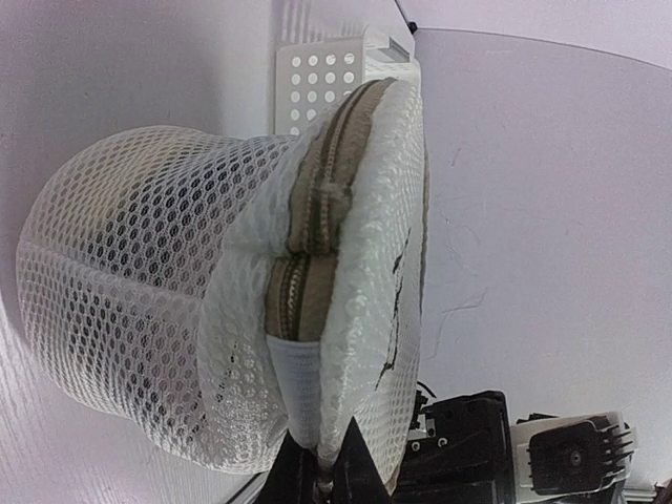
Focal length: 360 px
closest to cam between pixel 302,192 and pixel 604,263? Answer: Pixel 302,192.
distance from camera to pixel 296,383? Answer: Around 6.4 cm.
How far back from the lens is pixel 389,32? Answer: Around 52.2 cm.
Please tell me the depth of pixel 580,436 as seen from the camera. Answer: Around 12.1 cm.
